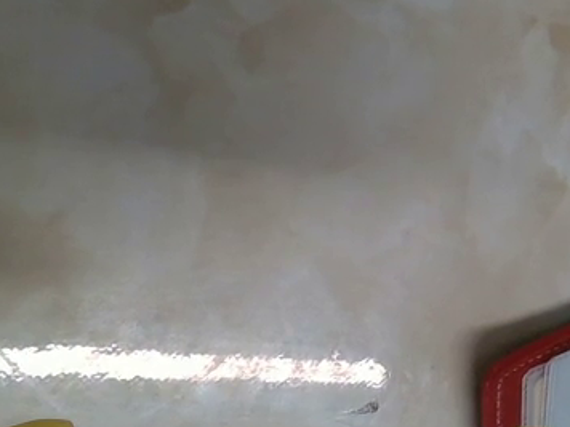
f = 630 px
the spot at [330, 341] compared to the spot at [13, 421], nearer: spot at [13, 421]
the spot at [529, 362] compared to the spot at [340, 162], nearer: spot at [340, 162]
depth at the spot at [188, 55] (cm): 12.1
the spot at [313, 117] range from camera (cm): 13.3
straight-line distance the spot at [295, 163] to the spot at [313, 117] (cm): 1.0
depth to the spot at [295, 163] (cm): 13.4
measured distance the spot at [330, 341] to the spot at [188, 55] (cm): 7.4
